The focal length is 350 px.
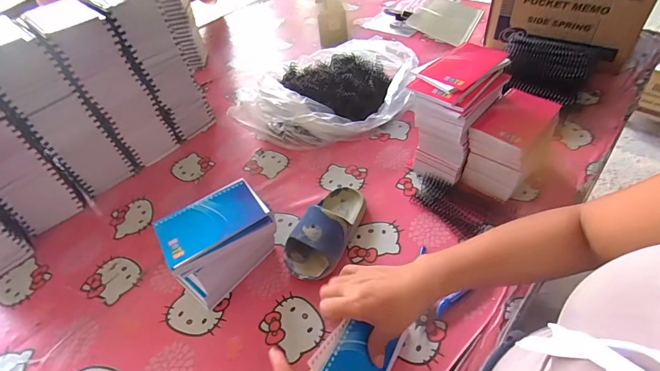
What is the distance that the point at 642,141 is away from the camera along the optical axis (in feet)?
5.82

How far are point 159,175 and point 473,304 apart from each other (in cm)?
61.1

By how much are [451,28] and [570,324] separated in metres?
1.07

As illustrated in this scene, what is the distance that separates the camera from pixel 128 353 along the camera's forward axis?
0.47m

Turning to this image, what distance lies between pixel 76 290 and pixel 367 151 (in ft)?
1.77

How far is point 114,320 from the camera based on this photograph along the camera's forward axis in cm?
50.5

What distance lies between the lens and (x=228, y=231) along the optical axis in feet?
1.48

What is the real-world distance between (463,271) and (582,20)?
2.308 feet

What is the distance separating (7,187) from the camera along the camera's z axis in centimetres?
56.2

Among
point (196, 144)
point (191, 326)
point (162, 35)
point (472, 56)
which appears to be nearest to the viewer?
point (191, 326)

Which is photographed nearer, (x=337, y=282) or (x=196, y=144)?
(x=337, y=282)

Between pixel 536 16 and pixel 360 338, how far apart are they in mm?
811

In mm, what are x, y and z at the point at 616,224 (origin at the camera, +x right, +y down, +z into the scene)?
(280, 38, 347)

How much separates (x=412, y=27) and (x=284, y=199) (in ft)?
2.16

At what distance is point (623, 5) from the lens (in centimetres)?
70.0

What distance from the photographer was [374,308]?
14.66 inches

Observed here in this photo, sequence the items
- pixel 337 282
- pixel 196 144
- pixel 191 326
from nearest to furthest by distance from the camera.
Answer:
1. pixel 337 282
2. pixel 191 326
3. pixel 196 144

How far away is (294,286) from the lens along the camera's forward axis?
51.2 cm

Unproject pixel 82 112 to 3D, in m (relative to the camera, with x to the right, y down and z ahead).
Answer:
(-0.424, -0.124, 0.607)

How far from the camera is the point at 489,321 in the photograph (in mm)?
444

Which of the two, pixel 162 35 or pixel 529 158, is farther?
pixel 162 35

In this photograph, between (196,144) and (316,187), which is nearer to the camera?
(316,187)

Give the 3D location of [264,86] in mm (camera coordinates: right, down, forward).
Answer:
(-139, -210, 751)
